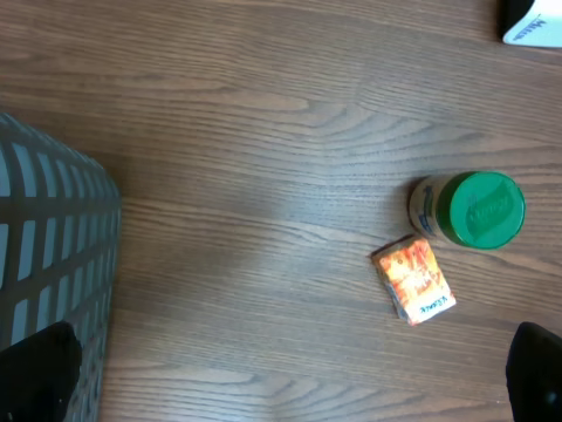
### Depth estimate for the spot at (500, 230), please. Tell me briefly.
It's roughly 316mm from the lens.

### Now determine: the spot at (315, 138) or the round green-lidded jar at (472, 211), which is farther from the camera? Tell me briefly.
the spot at (315, 138)

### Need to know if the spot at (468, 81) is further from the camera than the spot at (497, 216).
yes

